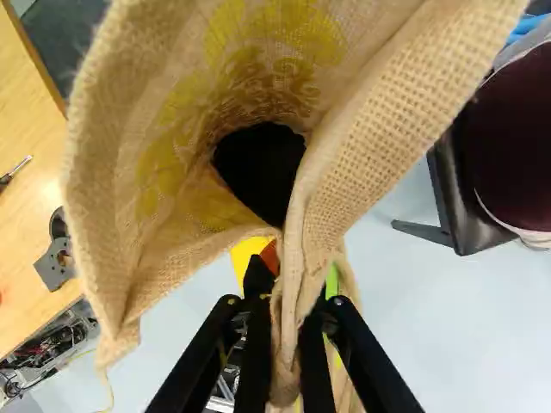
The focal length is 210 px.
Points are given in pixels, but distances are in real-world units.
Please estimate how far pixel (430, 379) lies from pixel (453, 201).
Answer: Around 106.2cm.
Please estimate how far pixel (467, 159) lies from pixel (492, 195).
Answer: Around 11.3cm.
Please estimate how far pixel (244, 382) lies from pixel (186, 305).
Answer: Around 122.2cm.
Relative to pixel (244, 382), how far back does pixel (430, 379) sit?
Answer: Around 96.3cm.
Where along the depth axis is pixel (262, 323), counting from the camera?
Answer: Around 10.7cm.
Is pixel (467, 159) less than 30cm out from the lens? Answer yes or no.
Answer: No.
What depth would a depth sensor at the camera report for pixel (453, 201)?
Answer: Around 56.3cm.
